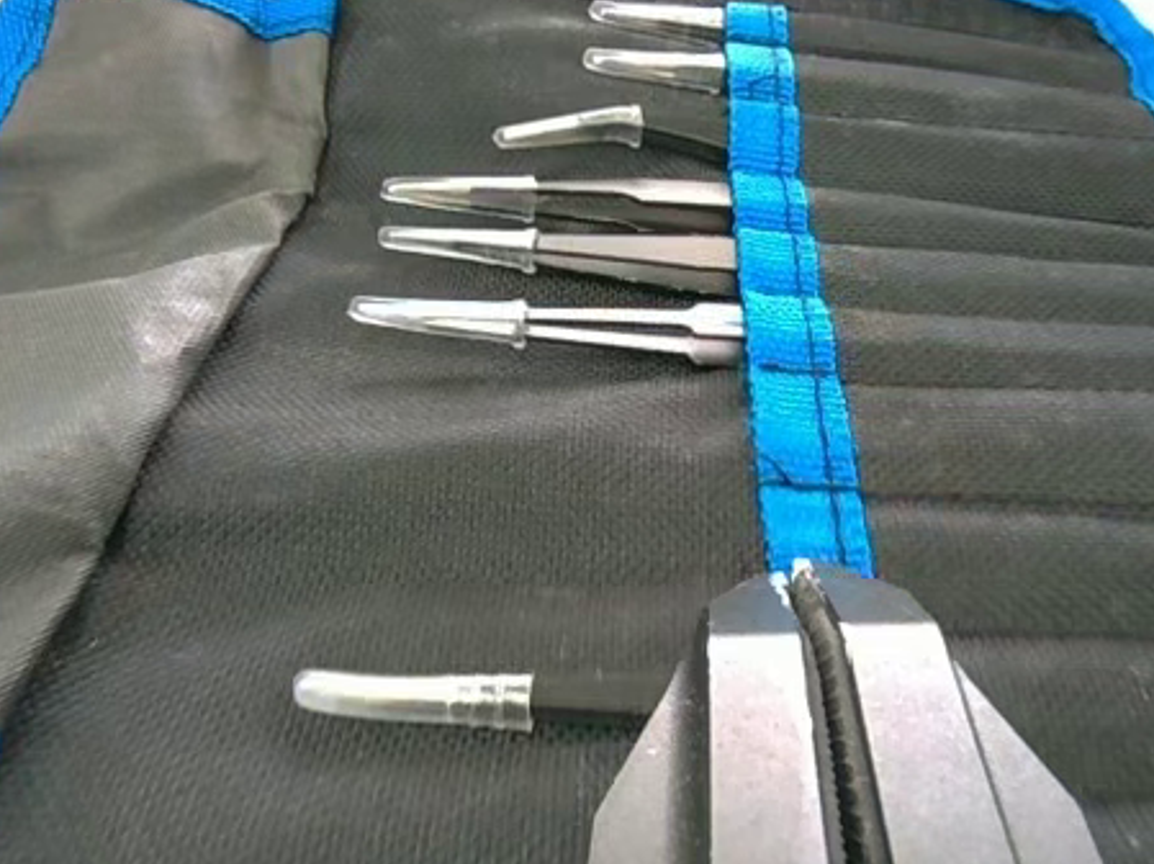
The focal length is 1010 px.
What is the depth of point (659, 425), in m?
0.138
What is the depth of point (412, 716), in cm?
11.0
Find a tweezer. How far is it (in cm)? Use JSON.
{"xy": [687, 266], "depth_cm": 16.2}
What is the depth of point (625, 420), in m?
0.139
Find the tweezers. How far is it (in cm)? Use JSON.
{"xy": [664, 204], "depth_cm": 17.2}
